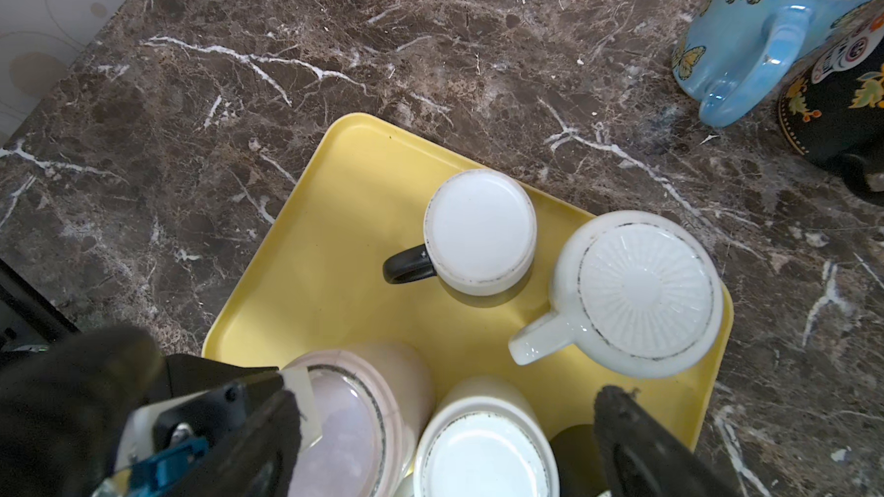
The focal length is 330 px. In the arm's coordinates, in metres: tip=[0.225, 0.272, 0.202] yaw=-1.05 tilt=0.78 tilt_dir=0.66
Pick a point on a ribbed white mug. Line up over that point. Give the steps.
Ribbed white mug: at (641, 293)
Where the gripper would land: (475, 354)
Offset right in the image ~ 0.101 m
Offset up in the image ~ 0.037 m
Image right, in the arm's axes = (cos(yaw), sin(yaw)) = (cos(-1.05), sin(-1.05)) = (0.498, -0.867)
Image up, in the arm's axes = (-sin(yaw), cos(yaw)) = (0.867, 0.498)
Move = offset right * image right + offset up * image up = 0.101 * (0.498, -0.867) + 0.037 * (0.867, 0.498) = (0.082, -0.069) m
New position = tip + move = (0.225, 0.272) + (0.082, -0.069) = (0.307, 0.203) m
Length of the move = sqrt(0.082**2 + (-0.069)**2) = 0.107 m
Lined up before the move (within 0.02 m)? 0.107 >= 0.02, so no
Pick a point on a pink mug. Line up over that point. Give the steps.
Pink mug: at (354, 426)
Where the gripper would land: (475, 354)
Offset right in the image ~ -0.056 m
Offset up in the image ~ -0.023 m
Image right, in the arm's axes = (cos(yaw), sin(yaw)) = (cos(-1.05), sin(-1.05)) = (0.498, -0.867)
Image up, in the arm's axes = (-sin(yaw), cos(yaw)) = (0.867, 0.498)
Move = offset right * image right + offset up * image up = -0.056 * (0.498, -0.867) + (-0.023) * (0.867, 0.498) = (-0.048, 0.037) m
New position = tip + move = (0.225, 0.272) + (-0.048, 0.037) = (0.177, 0.309) m
Length of the move = sqrt((-0.048)**2 + 0.037**2) = 0.061 m
Lined up before the move (within 0.02 m)? 0.061 >= 0.02, so no
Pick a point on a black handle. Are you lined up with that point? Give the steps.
Black handle: at (410, 265)
Where the gripper would land: (475, 354)
Offset right in the image ~ -0.042 m
Offset up in the image ~ 0.060 m
Image right, in the arm's axes = (cos(yaw), sin(yaw)) = (cos(-1.05), sin(-1.05)) = (0.498, -0.867)
Image up, in the arm's axes = (-sin(yaw), cos(yaw)) = (0.867, 0.498)
Move = offset right * image right + offset up * image up = -0.042 * (0.498, -0.867) + 0.060 * (0.867, 0.498) = (0.031, 0.066) m
New position = tip + move = (0.225, 0.272) + (0.031, 0.066) = (0.256, 0.338) m
Length of the move = sqrt(0.031**2 + 0.066**2) = 0.073 m
Lined up (within 0.02 m)? 0.073 >= 0.02, so no
